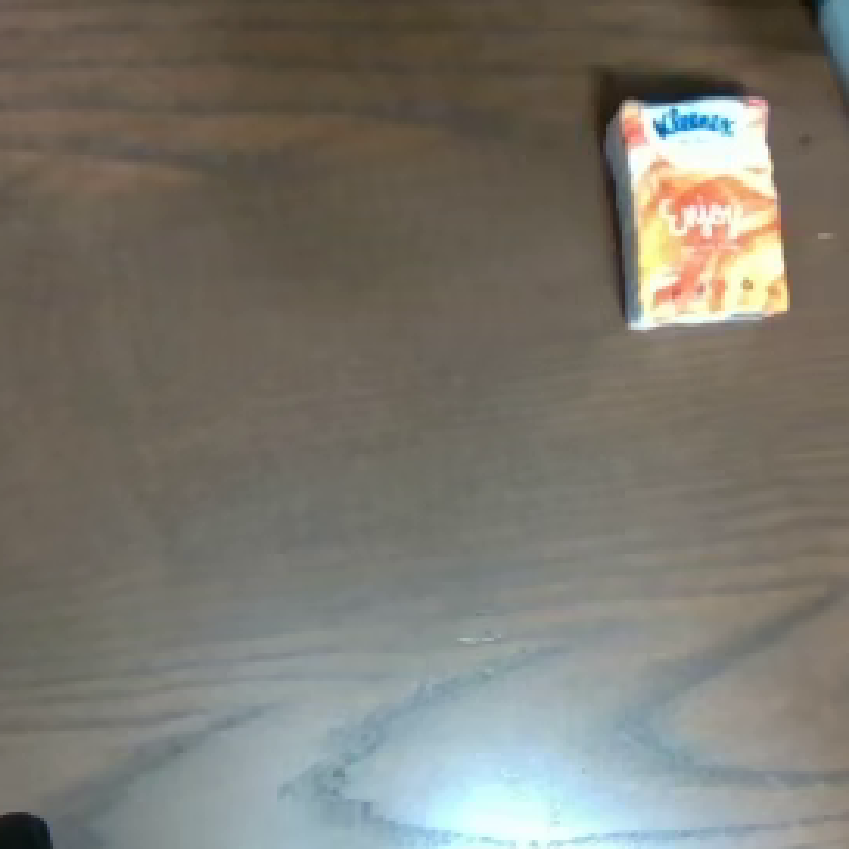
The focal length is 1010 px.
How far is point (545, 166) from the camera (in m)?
0.359
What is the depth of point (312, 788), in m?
0.354
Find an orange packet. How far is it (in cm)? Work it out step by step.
Position in the image: (688, 147)
Edge pixels: (684, 104), (709, 320)
Size in pixels = sqrt((709 - 684)**2 + (320 - 104)**2) = 217 px
Actual size ~ 7.3 cm
Distance = focal length * actual size / size in pixels = 1010 * 7.3 / 217 = 34.0 cm
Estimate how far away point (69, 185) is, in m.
0.334
